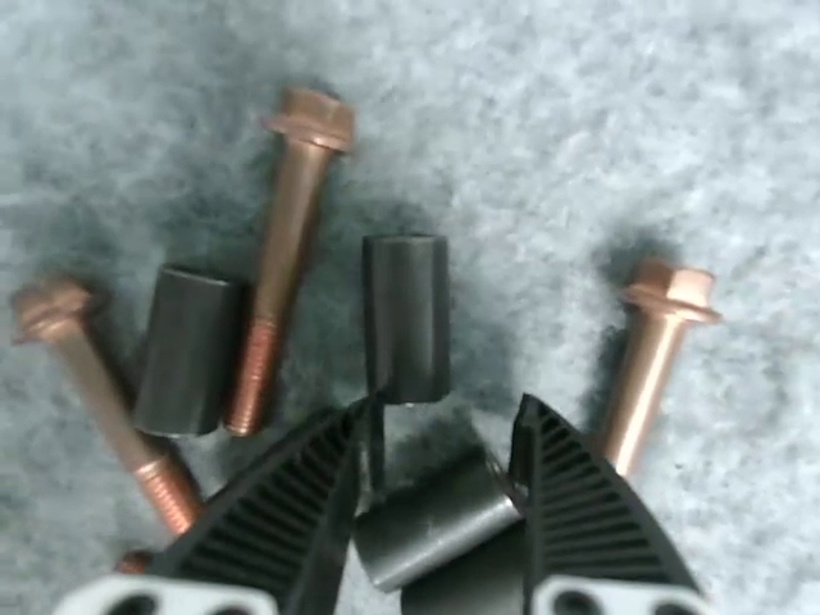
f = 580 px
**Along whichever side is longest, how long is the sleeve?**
1.3in.

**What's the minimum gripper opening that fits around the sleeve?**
That'd be about 0.6in.

